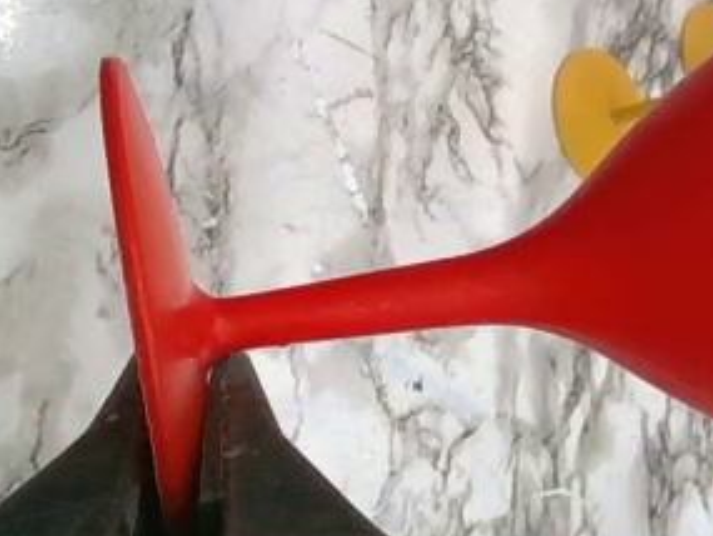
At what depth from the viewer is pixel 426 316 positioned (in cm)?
13.5

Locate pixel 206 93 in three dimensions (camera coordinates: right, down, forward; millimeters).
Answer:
(-55, -64, 354)

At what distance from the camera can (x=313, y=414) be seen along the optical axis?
368mm

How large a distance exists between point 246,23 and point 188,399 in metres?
0.28

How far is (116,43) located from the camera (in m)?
0.33

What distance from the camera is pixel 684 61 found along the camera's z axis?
1.856ft

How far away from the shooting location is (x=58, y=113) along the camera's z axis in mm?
314

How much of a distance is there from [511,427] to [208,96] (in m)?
0.20

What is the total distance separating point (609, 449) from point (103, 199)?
27.7cm

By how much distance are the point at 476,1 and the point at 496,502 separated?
0.22 m

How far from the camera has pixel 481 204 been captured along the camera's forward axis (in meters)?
0.44

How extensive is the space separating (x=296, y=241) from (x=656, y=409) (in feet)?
0.76

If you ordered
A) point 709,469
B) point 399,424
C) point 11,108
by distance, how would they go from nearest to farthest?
1. point 11,108
2. point 399,424
3. point 709,469

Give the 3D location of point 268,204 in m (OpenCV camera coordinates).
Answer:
(-0.033, -0.024, 0.366)

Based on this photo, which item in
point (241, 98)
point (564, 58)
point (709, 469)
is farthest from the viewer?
point (709, 469)

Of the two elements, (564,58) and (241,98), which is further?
(564,58)

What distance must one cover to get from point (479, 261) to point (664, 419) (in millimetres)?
405

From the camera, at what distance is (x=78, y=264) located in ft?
1.03

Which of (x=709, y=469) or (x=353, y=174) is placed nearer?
(x=353, y=174)

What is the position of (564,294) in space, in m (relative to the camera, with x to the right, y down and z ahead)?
(0.027, 0.003, 0.133)

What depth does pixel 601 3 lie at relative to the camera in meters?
0.52

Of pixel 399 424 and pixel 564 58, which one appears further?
pixel 564 58

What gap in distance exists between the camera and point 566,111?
0.49 m
